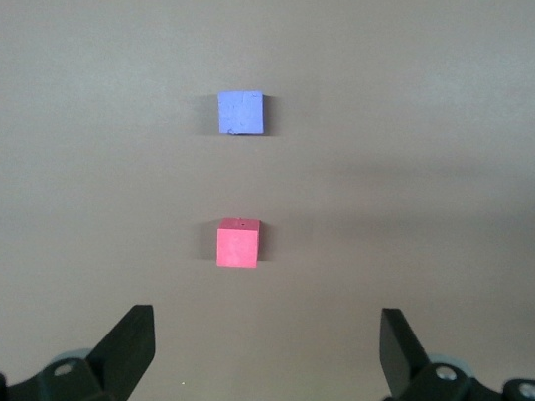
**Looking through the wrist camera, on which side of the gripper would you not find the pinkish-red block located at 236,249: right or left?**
right

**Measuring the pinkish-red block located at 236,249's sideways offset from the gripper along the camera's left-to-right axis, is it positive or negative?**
negative

